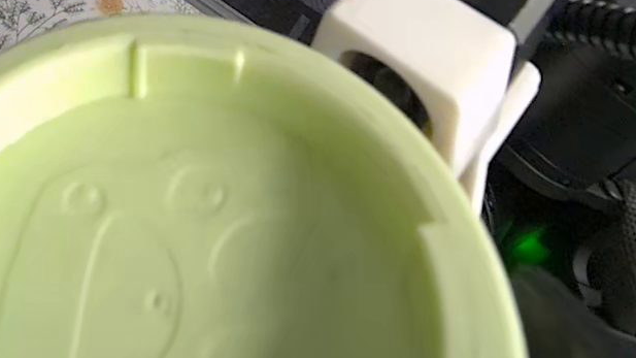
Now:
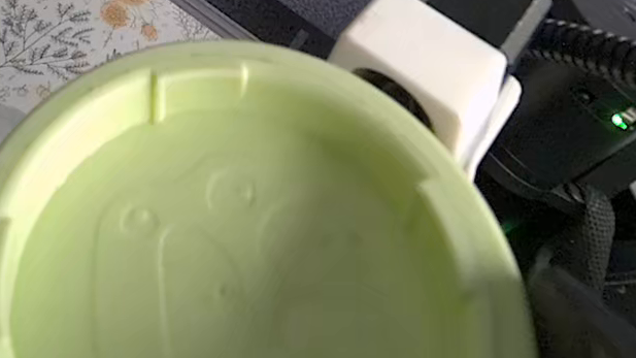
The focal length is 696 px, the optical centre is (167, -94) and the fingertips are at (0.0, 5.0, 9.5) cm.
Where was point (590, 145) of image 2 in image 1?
[628, 139]
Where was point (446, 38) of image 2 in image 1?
[446, 16]
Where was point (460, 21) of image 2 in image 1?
out of view
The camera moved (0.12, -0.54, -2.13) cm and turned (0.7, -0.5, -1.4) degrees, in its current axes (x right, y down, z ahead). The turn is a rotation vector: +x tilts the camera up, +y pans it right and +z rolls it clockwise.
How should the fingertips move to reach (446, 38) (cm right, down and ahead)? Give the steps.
Match in image 1: (446, 16)
Lens distortion: small
With the camera's turn undone = (446, 16) rotated by (-0.7, 0.5, 1.4) degrees = (451, 32)
Shift in y = 32 - 38 = -6 px, too small to triangulate
Depth ≈ 14.7 cm
Right of the camera ≈ 5.9 cm
Down from the camera ≈ 2.6 cm
Offset = (right, down, depth) - fingertips = (5.9, 2.6, 14.7) - (0.0, 5.0, 9.5) = (5.9, -2.4, 5.2) cm
Would closing now pinch that exact spot? no
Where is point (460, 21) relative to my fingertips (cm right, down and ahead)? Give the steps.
Match in image 1: out of view, so can't triangulate
Depth ≈ 15.1 cm
Right of the camera ≈ 6.3 cm
Down from the camera ≈ 2.3 cm
Offset = (right, down, depth) - fingertips = (6.3, 2.3, 15.1) - (0.0, 5.0, 9.5) = (6.3, -2.7, 5.6) cm
Would closing now pinch that exact spot? no
